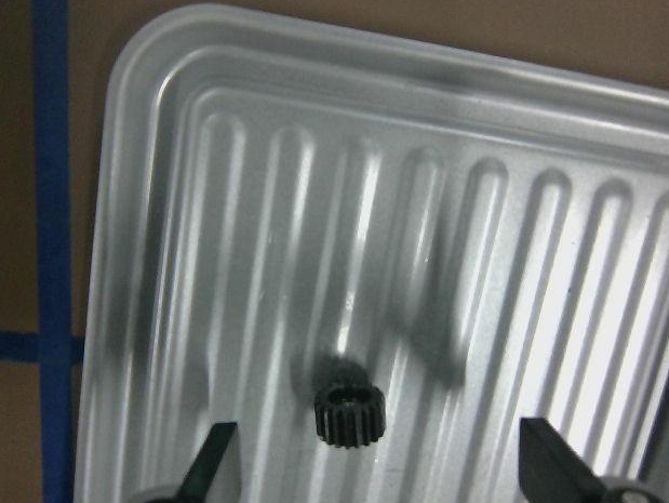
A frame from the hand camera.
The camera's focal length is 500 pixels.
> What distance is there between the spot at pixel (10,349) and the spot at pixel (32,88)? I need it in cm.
Approx. 8.4 centimetres.
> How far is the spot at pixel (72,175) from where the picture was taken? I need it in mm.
Approx. 155 millimetres.
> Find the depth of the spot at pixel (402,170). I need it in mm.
Approx. 157 millimetres.
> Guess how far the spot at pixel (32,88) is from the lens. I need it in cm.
Approx. 15.0 centimetres.
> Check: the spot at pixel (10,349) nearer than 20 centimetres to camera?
Yes.
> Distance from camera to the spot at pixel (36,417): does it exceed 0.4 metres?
No.
